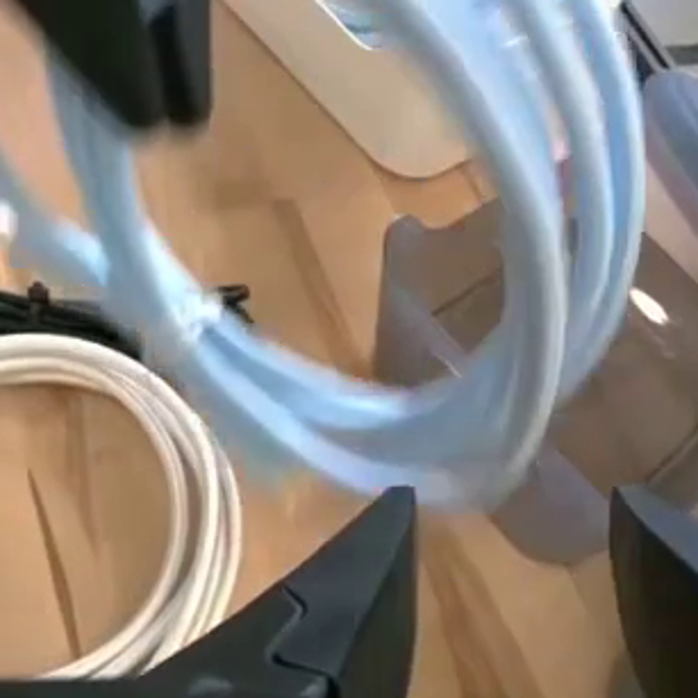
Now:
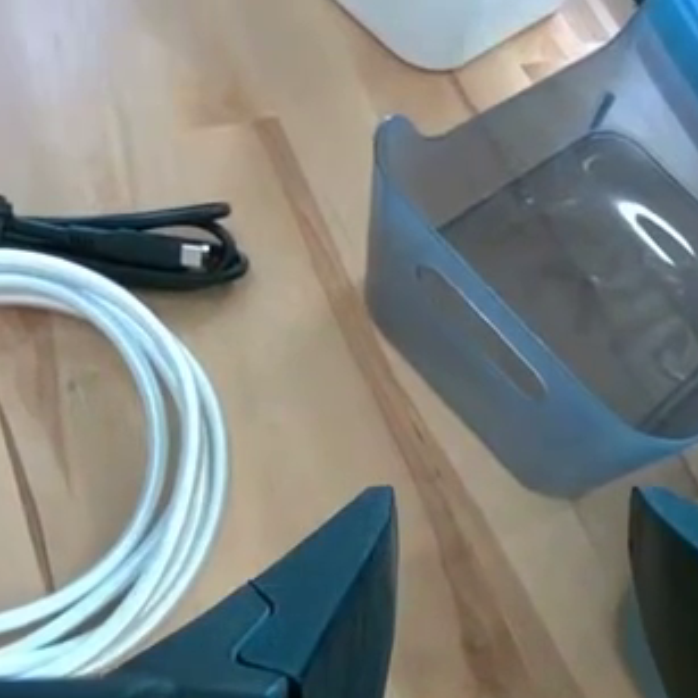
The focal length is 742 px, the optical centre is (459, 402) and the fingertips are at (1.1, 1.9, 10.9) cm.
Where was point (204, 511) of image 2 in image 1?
[220, 584]
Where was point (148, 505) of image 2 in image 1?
[170, 575]
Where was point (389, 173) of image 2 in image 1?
[395, 268]
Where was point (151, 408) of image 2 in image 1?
[172, 479]
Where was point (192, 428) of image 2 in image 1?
[211, 500]
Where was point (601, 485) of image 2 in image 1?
[596, 552]
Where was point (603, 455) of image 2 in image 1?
[598, 522]
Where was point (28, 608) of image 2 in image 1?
[57, 673]
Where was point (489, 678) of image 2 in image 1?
out of view
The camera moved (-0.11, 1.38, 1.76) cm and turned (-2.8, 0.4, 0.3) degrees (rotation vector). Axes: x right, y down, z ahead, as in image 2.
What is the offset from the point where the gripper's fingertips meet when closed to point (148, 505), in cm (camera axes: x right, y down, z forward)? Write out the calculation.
In image 1: (170, 575)
Lens distortion: small
Corrected for the turn = (170, 575) rotated by (2.8, -0.4, -0.3) degrees = (168, 539)
Disparity in y = 539 - 505 = 34 px
Pixels from centre = 539 - 402 = 137 px
Depth = (focal length × move down - pixels from centre × move ahead) / disparity = (742 × 1.38 - 137 × 1.76) / 34 = (1023.96 - 241.12) / 34 = 782.84 / 34 = 23.0 cm
Right of the camera = (x - centre x) × depth / focal length = (148 - 459) × 23.0 / 742 = -9.6 cm
Down from the camera = (y - centre y) × depth / focal length = (505 - 402) × 23.0 / 742 = 3.2 cm
From the fingertips = (right, down, depth) - fingertips = (-9.6, 3.2, 23.0) - (1.1, 1.9, 10.9) = (-10.7, 1.3, 12.1) cm
Would closing now pinch that exact spot? no
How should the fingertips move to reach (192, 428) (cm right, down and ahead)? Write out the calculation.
In image 1: (211, 500)
Lens distortion: small
Corrected for the turn = (211, 500) rotated by (2.8, -0.4, -0.3) degrees = (207, 465)
Disparity in y = 465 - 428 = 37 px
Pixels from centre = 465 - 402 = 63 px
Depth = (focal length × move down - pixels from centre × move ahead) / disparity = (742 × 1.38 - 63 × 1.76) / 37 = (1023.96 - 110.88) / 37 = 913.08 / 37 = 24.7 cm
Right of the camera = (x - centre x) × depth / focal length = (192 - 459) × 24.7 / 742 = -8.9 cm
Down from the camera = (y - centre y) × depth / focal length = (428 - 402) × 24.7 / 742 = 0.9 cm
From the fingertips = (right, down, depth) - fingertips = (-8.9, 0.9, 24.7) - (1.1, 1.9, 10.9) = (-10.0, -1.0, 13.8) cm
Would closing now pinch that exact spot? no
